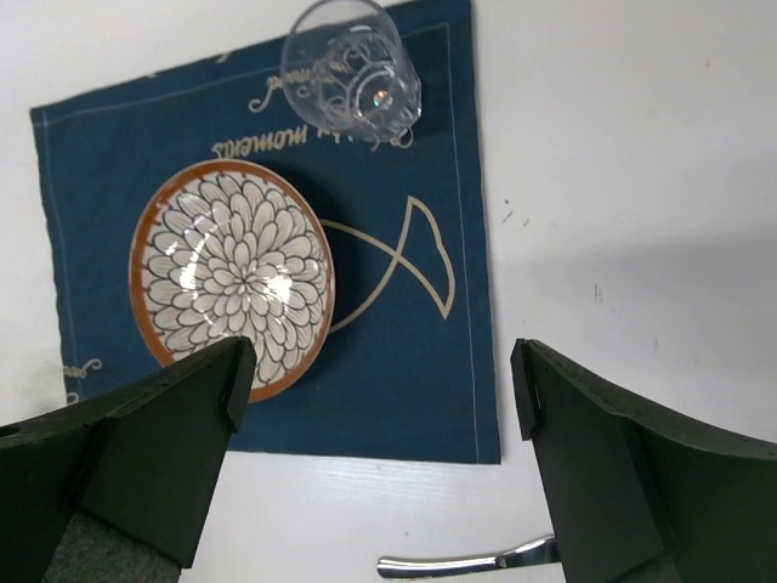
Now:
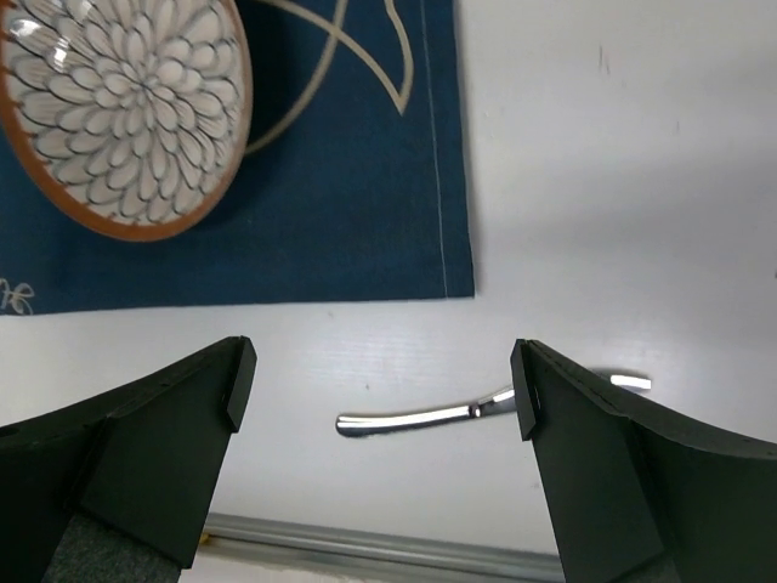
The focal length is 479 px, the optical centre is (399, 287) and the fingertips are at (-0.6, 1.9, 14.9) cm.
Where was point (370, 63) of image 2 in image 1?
[423, 280]
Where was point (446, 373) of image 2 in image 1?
[476, 527]
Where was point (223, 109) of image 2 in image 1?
[307, 305]
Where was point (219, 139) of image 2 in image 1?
[301, 326]
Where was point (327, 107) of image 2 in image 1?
[386, 308]
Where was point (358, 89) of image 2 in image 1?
[412, 297]
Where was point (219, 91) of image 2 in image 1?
[304, 291]
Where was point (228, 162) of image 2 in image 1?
[308, 346]
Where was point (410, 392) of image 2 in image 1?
[444, 542]
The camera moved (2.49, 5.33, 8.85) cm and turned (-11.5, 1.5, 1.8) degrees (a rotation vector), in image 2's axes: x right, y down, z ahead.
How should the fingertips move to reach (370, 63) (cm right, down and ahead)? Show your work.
Match in image 1: (423, 280)
Lens distortion: small
Corrected for the turn = (423, 280) rotated by (11.5, -1.5, -1.8) degrees = (409, 182)
Disparity in y = 182 - 63 = 119 px
Pixels from centre = 182 - 287 = -105 px
Depth = (focal length · move down - pixels from centre · move ahead) / disparity = (479 · 5.33 - (-105) · 8.85) / 119 = (2553.07 - (-929.25)) / 119 = 3482.32 / 119 = 29.3 cm
Right of the camera = (x - centre x) · depth / focal length = (370 - 399) · 29.3 / 479 = -1.8 cm
Down from the camera = (y - centre y) · depth / focal length = (63 - 287) · 29.3 / 479 = -13.7 cm
From the fingertips = (right, down, depth) - fingertips = (-1.8, -13.7, 29.3) - (-0.6, 1.9, 14.9) = (-1.2, -15.6, 14.4) cm
Between the fingers? no
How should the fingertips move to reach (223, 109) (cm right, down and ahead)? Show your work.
Match in image 1: (307, 305)
Lens distortion: small
Corrected for the turn = (307, 305) rotated by (11.5, -1.5, -1.8) degrees = (292, 211)
Disparity in y = 211 - 109 = 102 px
Pixels from centre = 211 - 287 = -76 px
Depth = (focal length · move down - pixels from centre · move ahead) / disparity = (479 · 5.33 - (-76) · 8.85) / 102 = (2553.07 - (-672.6)) / 102 = 3225.67 / 102 = 31.6 cm
Right of the camera ≈ -11.7 cm
Down from the camera ≈ -11.9 cm
From the fingertips = (right, down, depth) - fingertips = (-11.7, -11.9, 31.6) - (-0.6, 1.9, 14.9) = (-11.1, -13.8, 16.7) cm
Between the fingers? no
